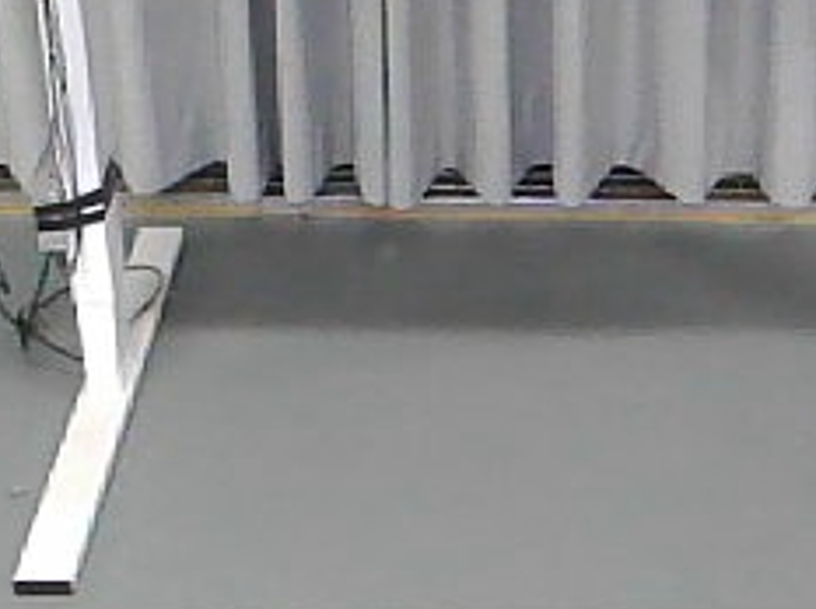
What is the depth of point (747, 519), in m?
1.921
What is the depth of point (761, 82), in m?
2.401
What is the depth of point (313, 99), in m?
2.389
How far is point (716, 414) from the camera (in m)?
2.095
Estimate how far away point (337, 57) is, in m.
2.405
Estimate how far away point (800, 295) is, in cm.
227.9
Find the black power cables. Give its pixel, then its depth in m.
(64, 183), 1.909 m
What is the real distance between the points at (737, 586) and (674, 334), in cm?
43.0
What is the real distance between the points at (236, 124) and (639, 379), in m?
0.680
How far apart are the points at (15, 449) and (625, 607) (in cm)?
77.2
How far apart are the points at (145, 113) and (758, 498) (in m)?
0.995
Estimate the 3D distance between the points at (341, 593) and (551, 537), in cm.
23.2
